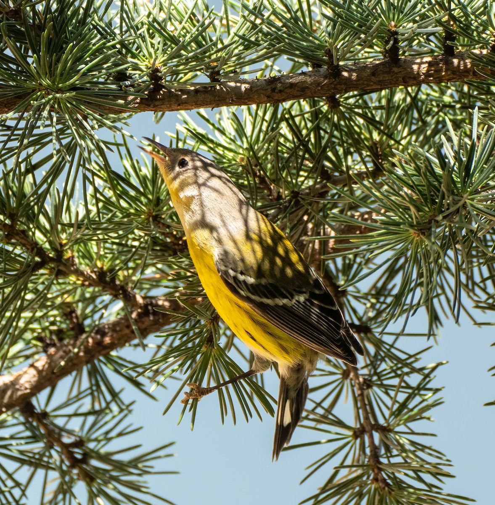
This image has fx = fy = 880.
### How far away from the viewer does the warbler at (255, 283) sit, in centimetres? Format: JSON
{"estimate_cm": 31.1}

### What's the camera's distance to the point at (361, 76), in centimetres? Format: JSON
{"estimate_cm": 26.2}

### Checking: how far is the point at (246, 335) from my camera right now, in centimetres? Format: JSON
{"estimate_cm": 30.8}

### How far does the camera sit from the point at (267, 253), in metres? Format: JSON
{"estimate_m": 0.316}

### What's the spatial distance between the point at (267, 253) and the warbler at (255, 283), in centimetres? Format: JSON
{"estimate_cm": 1.3}

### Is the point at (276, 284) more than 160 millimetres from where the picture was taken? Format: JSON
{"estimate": true}

